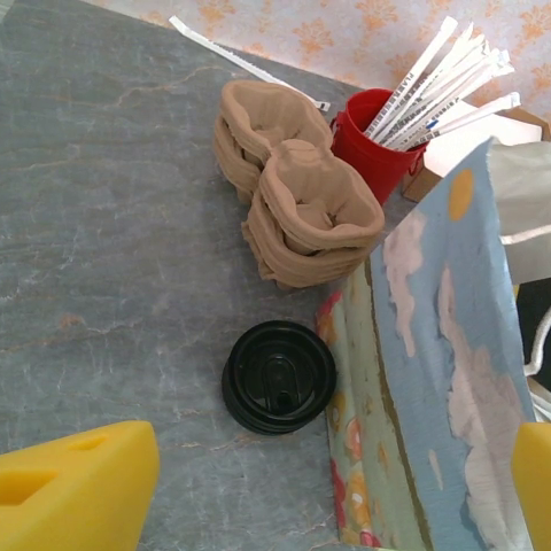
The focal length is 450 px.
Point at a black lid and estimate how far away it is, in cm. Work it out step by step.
Location: (279, 378)
Edge pixels: (235, 419), (317, 337)
Size in pixels = √((317 - 235)² + (419 - 337)²) = 116 px
True size ≈ 9.6 cm
Distance = focal length × true size / size in pixels = 450 × 9.6 / 116 = 37.2 cm
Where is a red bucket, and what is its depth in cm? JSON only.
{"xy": [381, 165], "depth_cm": 47.3}
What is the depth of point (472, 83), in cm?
45.2
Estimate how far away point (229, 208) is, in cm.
49.6
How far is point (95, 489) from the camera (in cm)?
7.1
